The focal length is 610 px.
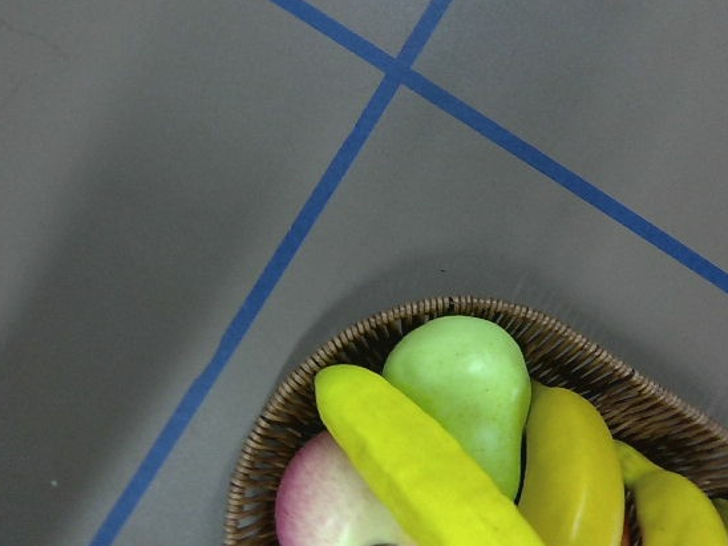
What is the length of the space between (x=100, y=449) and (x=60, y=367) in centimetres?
5.0

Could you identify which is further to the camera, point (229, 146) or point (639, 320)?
point (639, 320)

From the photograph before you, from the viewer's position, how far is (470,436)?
10.87 inches

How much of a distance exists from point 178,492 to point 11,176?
0.637ft

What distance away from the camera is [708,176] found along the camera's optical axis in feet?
1.23

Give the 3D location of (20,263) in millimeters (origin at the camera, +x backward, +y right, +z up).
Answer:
(-325, -185, 5)

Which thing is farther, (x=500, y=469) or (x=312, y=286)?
(x=312, y=286)

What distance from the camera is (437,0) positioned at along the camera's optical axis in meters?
0.35

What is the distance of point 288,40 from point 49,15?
12.9 centimetres

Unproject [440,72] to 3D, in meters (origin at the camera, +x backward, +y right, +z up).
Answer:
(-0.351, 0.044, 0.115)

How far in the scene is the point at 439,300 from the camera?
1.022 ft

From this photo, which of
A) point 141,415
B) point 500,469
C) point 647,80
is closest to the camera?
point 500,469

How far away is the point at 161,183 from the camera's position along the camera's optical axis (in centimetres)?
33.3

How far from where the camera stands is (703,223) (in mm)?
373

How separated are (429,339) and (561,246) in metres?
0.12

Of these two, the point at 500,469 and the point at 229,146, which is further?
the point at 229,146

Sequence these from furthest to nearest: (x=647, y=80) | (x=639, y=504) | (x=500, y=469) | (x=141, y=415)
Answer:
(x=647, y=80)
(x=141, y=415)
(x=639, y=504)
(x=500, y=469)

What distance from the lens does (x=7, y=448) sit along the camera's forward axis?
326mm

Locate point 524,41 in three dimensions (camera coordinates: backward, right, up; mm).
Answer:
(-357, 93, 134)

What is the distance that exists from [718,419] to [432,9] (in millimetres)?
297

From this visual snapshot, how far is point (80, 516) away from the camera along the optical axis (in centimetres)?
33.1

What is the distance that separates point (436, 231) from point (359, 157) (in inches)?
2.41

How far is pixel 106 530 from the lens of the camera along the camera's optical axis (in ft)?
1.09
